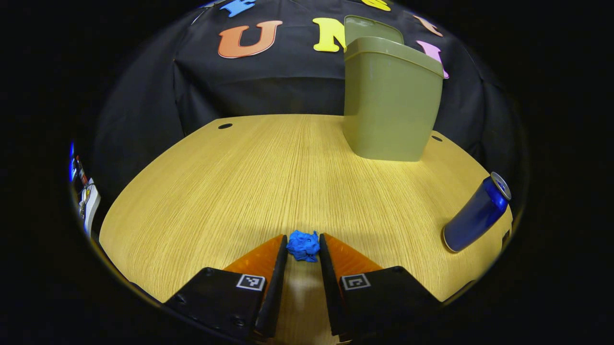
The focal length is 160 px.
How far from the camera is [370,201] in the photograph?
0.199m

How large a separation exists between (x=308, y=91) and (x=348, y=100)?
34.6 centimetres

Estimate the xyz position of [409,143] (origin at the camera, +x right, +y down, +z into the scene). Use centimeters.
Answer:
(22.2, -7.7, 26.3)

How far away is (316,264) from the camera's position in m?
0.129

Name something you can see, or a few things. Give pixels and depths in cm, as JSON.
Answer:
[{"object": "counter", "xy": [249, 167], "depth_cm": 26.5}, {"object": "crumpled paper", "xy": [303, 245], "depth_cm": 12.7}]

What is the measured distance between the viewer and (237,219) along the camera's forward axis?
17.1cm

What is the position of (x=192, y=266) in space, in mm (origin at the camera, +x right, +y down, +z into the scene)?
(-127, 116, 107)

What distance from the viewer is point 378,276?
2.48 inches

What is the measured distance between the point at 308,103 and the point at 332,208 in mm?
592

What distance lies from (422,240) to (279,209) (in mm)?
196

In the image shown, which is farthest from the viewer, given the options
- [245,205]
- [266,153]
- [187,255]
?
[266,153]

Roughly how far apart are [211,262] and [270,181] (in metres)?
0.158

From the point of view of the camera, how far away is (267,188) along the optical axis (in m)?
0.222

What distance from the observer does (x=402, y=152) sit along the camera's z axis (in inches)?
10.95

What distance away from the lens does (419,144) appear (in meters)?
0.262

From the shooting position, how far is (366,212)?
0.599 ft

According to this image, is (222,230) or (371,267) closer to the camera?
(371,267)

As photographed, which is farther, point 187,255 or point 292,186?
point 292,186
